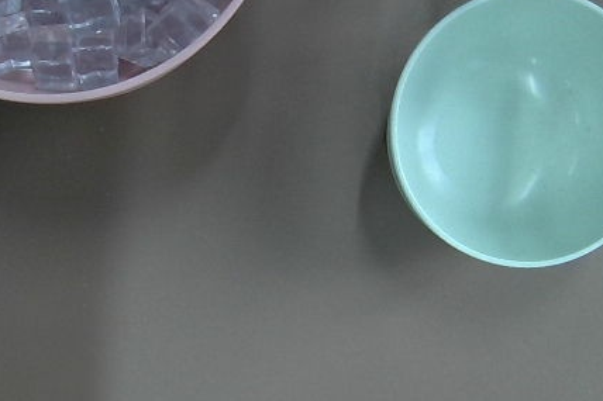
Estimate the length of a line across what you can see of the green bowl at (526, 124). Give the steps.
True span ≈ 13.4 cm
Edges: (465, 252), (590, 3)
Span in pixels = √((590 - 465)² + (252 - 3)²) = 279 px
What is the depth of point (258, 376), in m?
0.37
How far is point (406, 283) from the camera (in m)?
0.37
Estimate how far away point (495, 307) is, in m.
0.37
